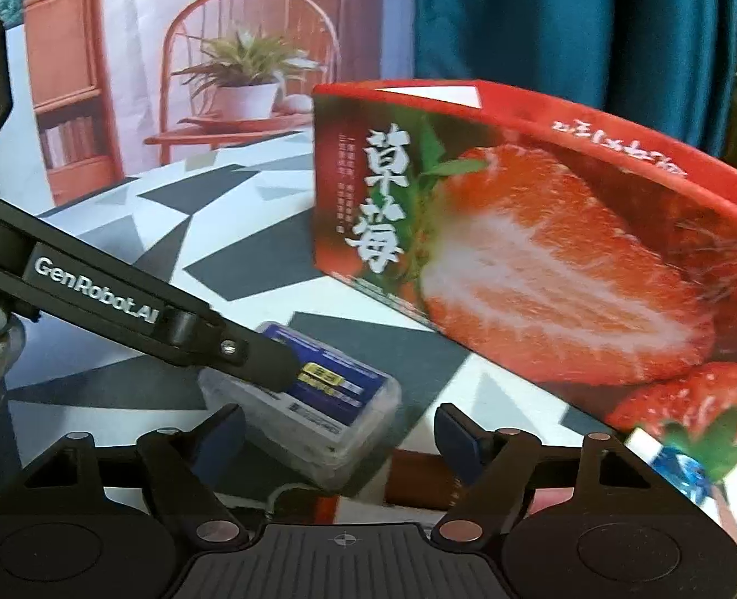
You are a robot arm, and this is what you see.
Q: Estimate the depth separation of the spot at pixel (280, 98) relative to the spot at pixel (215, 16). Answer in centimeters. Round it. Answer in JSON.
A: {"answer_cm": 16}
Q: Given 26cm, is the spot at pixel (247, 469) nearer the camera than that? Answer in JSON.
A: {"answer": true}
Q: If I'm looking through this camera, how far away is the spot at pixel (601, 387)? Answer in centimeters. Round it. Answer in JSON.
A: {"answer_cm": 18}
